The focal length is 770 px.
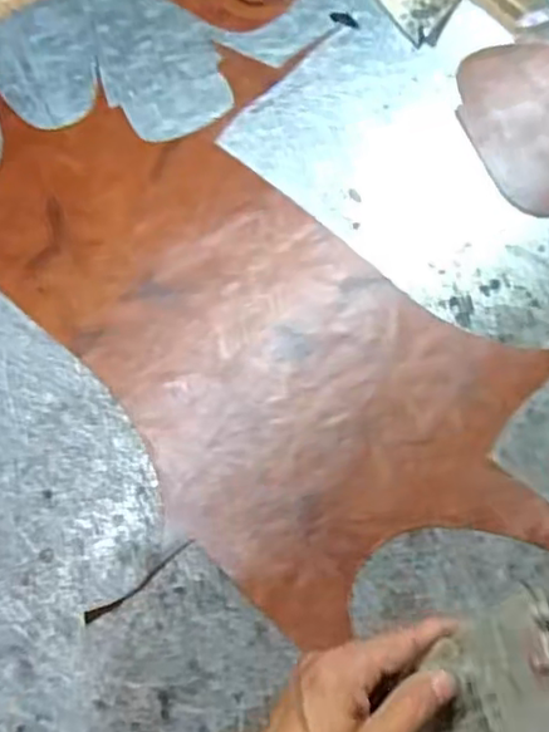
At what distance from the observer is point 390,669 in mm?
398

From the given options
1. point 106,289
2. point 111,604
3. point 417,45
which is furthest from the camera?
point 417,45

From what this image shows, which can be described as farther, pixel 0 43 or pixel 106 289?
pixel 0 43

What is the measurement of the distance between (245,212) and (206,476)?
20.3 cm

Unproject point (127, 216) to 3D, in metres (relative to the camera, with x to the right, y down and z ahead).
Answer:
(-0.115, -0.117, 0.586)

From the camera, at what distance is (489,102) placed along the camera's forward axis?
60.3cm

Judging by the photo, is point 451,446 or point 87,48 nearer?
point 451,446

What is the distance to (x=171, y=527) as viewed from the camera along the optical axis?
1.705 feet

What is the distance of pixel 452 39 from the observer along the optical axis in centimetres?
63.0

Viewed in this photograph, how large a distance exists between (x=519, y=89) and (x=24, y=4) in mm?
434

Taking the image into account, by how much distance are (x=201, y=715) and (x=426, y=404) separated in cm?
24.8

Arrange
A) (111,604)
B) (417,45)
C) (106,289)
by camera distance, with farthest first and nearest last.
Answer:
(417,45) > (106,289) > (111,604)

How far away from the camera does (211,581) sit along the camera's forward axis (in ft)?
1.677

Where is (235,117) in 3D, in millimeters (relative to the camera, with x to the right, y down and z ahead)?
(-32, -204, 614)

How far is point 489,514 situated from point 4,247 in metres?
0.401

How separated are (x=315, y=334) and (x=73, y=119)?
0.891 feet

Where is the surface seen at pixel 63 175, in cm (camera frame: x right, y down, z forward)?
(-16.9, -15.3, 59.9)

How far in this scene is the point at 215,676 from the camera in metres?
0.495

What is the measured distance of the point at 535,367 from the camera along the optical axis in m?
0.547

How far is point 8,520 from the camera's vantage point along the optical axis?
1.718ft

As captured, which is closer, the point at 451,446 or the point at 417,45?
the point at 451,446

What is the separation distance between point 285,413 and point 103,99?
0.305 meters

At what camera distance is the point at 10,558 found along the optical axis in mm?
517
